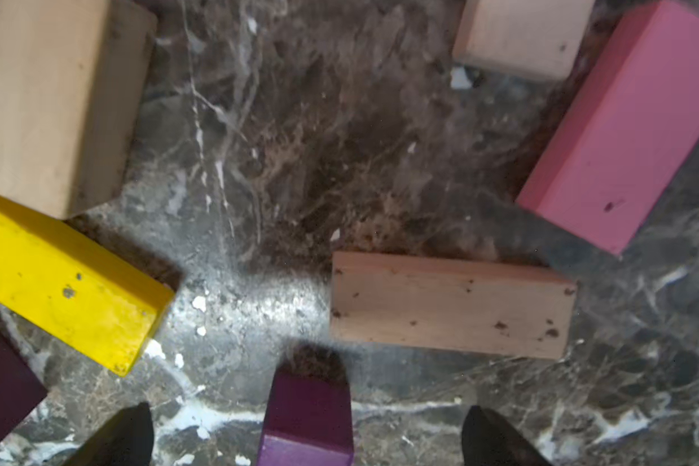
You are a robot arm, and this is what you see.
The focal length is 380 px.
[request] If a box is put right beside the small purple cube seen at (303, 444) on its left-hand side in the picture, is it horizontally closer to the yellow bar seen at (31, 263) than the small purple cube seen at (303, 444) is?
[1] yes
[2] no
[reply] 1
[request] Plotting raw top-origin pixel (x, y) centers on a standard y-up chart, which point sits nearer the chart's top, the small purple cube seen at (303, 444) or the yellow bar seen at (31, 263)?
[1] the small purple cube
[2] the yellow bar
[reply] 1
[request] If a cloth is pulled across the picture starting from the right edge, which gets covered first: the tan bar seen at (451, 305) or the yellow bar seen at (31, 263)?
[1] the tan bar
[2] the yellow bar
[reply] 1
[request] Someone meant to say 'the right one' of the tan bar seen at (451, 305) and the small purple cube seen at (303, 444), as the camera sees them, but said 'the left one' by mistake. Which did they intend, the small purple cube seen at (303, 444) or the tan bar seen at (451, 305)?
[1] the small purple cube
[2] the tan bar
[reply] 2
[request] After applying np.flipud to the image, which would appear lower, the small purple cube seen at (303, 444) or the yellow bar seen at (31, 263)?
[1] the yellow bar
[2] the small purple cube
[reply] 1
